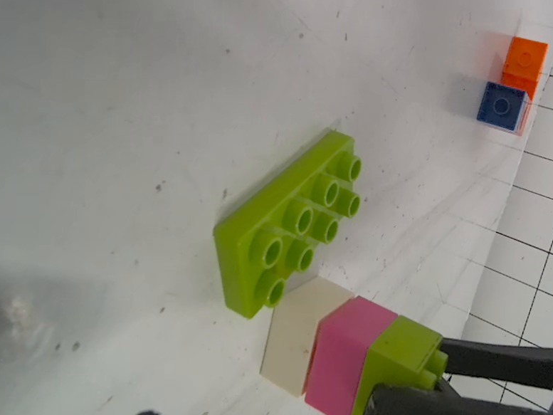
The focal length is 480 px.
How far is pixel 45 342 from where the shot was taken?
0.112 m

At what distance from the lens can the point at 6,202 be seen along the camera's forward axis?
0.093m

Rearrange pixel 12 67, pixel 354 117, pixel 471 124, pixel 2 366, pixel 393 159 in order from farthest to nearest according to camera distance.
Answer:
pixel 471 124 > pixel 393 159 > pixel 354 117 > pixel 2 366 > pixel 12 67

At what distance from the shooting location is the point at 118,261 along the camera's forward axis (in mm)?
119

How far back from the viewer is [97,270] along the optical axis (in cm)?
11.5

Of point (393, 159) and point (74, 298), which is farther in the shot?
point (393, 159)

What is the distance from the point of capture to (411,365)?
16.6 cm

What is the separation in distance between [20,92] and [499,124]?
385 millimetres

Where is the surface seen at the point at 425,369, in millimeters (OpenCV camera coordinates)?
(55, 54, 170)

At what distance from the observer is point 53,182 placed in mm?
98

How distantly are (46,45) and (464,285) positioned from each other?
64.8 cm

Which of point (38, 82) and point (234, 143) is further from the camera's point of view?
point (234, 143)

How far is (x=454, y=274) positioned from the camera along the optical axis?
54.1cm

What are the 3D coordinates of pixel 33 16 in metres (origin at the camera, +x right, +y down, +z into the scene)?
(-0.038, -0.030, 0.084)

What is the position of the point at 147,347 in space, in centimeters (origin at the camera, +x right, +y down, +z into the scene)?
(-3.2, 3.4, 13.9)

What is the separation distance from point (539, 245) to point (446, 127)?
0.550 meters

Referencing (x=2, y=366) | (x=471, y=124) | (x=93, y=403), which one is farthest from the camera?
(x=471, y=124)

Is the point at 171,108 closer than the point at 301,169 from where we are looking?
Yes

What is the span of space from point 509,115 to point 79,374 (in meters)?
0.373

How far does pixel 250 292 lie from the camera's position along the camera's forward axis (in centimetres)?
15.3

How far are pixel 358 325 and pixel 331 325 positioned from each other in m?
0.011

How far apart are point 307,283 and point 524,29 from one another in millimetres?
393

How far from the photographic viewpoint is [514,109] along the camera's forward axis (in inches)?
14.80
